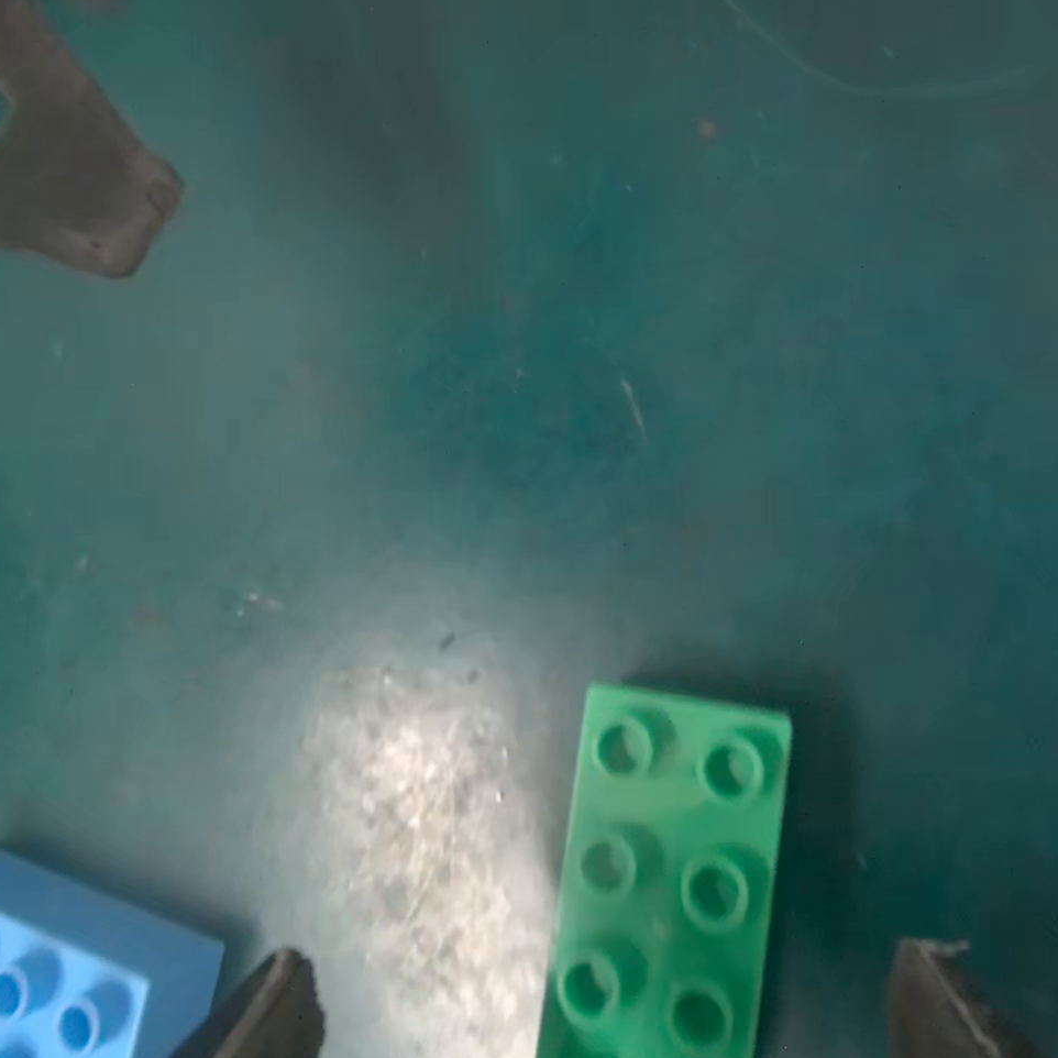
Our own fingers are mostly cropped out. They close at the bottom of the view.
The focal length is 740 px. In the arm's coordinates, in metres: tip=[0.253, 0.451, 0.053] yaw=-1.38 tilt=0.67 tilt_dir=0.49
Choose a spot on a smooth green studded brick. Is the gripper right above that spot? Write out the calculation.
Smooth green studded brick: pixel (664, 956)
Spot straight below the gripper: (630, 966)
Gap right in the picture ≈ 0.004 m
Gap up in the picture ≈ 0.001 m
Picture right, in the arm's axes = (cos(yaw), sin(yaw)) = (cos(-1.38), sin(-1.38)) = (0.190, -0.982)
Picture up, in the arm's axes = (-sin(yaw), cos(yaw)) = (0.982, 0.190)
Move = gap right · picture right + gap up · picture up = 0.004 · (0.190, -0.982) + 0.001 · (0.982, 0.190) = (0.002, -0.004) m
Goal = tip + move = (0.253, 0.451) + (0.002, -0.004) = (0.255, 0.447) m
Length of the move = √(0.002² + (-0.004)²) = 0.004 m
Lined up (within 0.02 m)? 0.004 < 0.02, so yes
